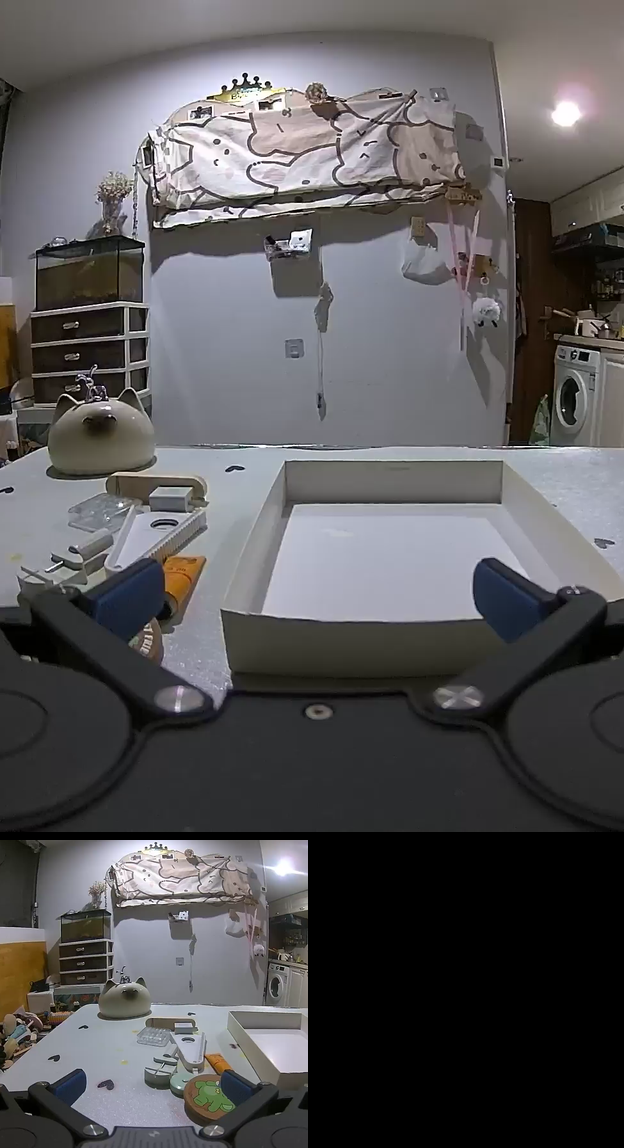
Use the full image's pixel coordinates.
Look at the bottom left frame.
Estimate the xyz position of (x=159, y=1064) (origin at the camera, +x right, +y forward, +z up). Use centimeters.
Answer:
(1.0, 35.7, -12.7)

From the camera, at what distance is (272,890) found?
235.8 cm

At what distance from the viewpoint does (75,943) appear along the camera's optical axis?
121.5 cm

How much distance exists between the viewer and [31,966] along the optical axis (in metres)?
1.247

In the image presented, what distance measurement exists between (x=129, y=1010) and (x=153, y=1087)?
353 mm

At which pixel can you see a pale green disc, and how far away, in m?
(180, 1084), 0.300 m

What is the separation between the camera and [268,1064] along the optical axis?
29.0cm

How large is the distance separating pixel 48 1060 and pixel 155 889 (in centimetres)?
127.6

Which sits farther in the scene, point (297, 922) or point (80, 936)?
point (297, 922)

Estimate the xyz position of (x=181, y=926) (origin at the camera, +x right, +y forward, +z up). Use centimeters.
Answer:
(19.1, 137.2, 47.5)

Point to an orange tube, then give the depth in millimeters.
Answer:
(218, 1062), 362 millimeters

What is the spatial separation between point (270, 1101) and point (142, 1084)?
0.284m

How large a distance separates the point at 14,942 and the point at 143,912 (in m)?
0.889

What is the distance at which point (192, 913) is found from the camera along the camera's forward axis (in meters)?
1.343

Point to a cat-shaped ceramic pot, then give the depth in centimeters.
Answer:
(124, 999), 63.4 centimeters

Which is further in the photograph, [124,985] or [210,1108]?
[124,985]

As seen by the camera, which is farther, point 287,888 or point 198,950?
point 287,888

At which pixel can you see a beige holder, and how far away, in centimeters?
(170, 1022), 54.9 centimeters

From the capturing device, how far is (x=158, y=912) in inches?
53.42

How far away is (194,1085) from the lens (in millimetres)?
285

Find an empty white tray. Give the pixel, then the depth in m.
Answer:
(288, 1074), 0.247 m

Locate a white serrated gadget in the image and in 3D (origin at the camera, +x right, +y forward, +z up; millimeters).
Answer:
(192, 1048), at (87, 442, -121)

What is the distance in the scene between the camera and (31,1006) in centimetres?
119.9
